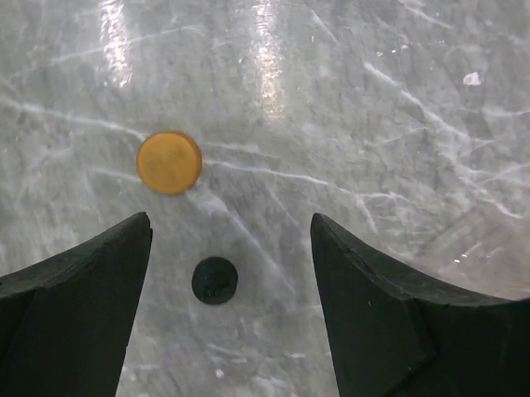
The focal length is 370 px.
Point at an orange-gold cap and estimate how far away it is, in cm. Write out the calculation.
Location: (170, 156)
Edge pixels: (136, 162), (202, 162)
Span in pixels = 202 - 136 = 66 px
Real span ≈ 4.0 cm
Distance from the camera = focal length · real span / span in pixels = 370 · 4.0 / 66 = 22.4 cm
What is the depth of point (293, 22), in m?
0.226
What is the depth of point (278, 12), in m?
0.225
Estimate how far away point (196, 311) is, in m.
0.251
